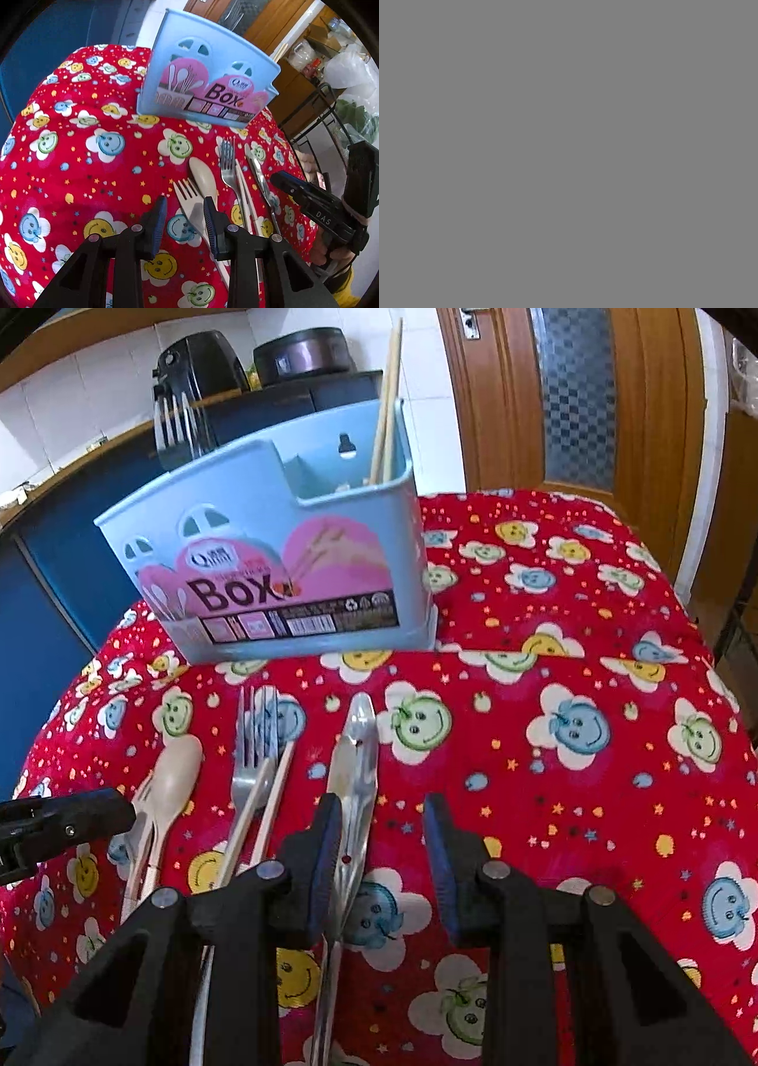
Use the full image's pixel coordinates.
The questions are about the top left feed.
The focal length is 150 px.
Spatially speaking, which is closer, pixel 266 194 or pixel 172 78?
pixel 172 78

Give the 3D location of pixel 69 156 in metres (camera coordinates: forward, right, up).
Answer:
(0.106, -0.111, 0.005)

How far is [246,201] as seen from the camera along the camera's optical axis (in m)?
0.173

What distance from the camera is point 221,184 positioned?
170 millimetres

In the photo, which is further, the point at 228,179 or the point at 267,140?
the point at 267,140

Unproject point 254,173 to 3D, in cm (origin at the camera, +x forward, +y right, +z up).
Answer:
(20.2, 10.2, -1.6)

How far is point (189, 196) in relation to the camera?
0.456 ft

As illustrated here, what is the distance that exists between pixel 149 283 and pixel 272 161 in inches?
10.40

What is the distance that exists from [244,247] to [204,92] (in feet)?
0.518

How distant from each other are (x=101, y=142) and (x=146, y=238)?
9.9 cm

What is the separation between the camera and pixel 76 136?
11.5cm

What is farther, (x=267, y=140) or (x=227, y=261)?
(x=267, y=140)

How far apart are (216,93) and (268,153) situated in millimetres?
154

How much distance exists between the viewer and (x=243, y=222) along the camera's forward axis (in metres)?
0.155

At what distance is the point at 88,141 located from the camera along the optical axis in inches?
4.61

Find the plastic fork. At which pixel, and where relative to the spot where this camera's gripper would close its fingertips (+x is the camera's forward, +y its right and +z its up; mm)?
(189, 201), offset (5, 3, -2)

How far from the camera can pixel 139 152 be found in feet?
0.459

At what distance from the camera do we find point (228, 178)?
0.584ft
